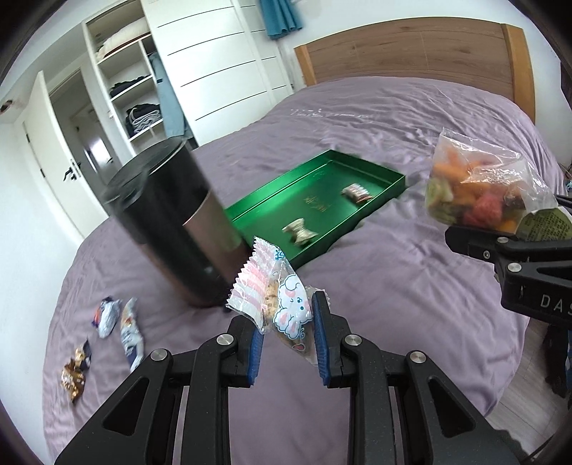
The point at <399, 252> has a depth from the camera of 10.0 inches.
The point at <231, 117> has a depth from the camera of 54.9 inches.
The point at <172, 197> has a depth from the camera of 8.0 inches.
